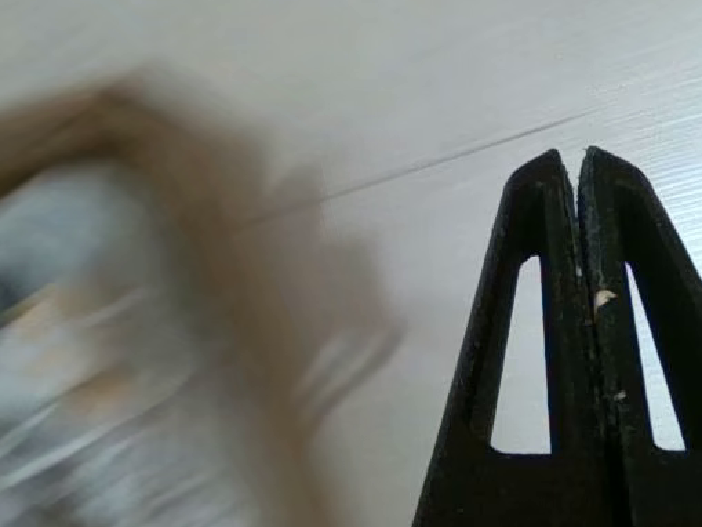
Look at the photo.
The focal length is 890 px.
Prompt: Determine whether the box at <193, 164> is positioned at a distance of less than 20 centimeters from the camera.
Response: No.

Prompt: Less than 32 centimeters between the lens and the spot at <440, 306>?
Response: No.

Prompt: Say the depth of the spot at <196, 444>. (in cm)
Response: From the look of it, the spot at <196, 444> is 51.5 centimeters from the camera.

